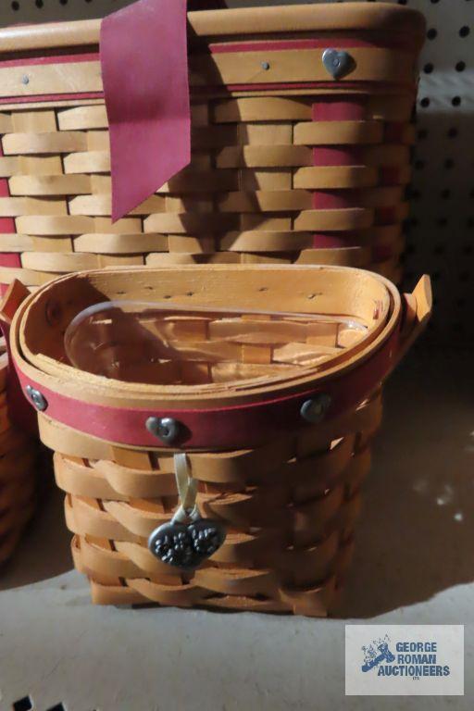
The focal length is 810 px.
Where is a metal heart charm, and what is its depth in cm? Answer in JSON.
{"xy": [186, 542], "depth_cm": 33.0}
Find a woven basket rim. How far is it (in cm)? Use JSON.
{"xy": [186, 392], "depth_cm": 30.5}
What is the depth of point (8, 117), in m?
0.430
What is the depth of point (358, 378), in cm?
32.8
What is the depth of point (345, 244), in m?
0.435
